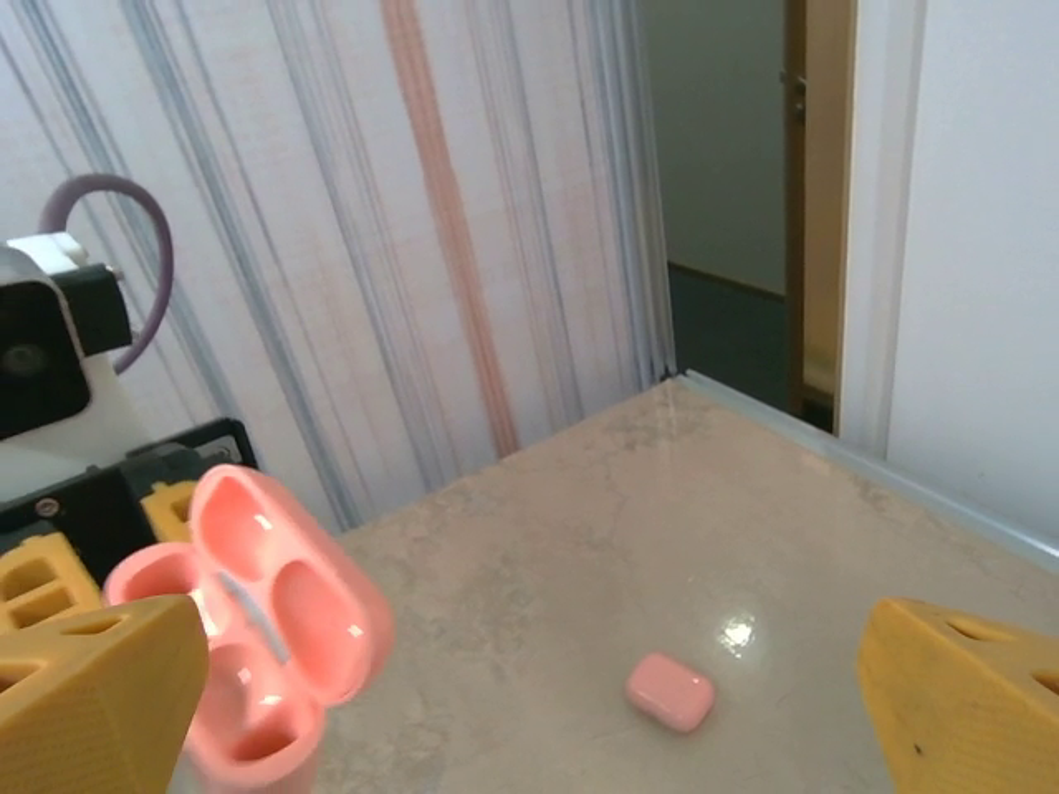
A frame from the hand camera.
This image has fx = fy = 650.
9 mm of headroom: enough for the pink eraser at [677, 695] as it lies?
No
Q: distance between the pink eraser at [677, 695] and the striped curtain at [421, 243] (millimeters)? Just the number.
524
